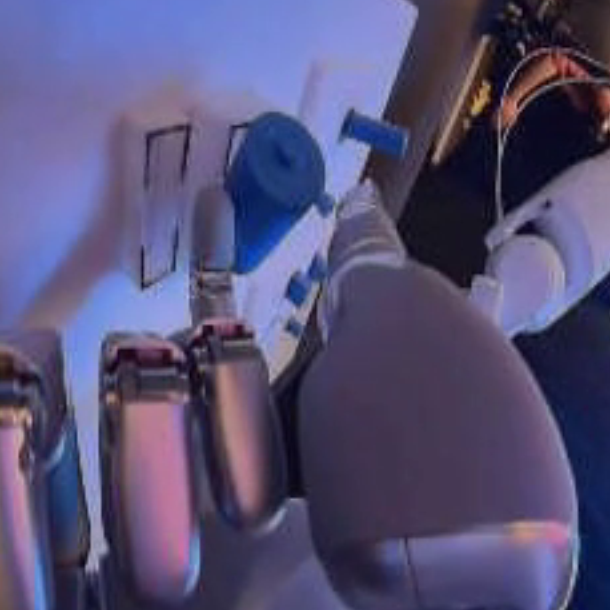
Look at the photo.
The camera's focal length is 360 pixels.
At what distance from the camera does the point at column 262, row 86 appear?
15.2 cm
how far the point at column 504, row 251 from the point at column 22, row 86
41.5 cm
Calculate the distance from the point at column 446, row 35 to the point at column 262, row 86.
35.8 cm
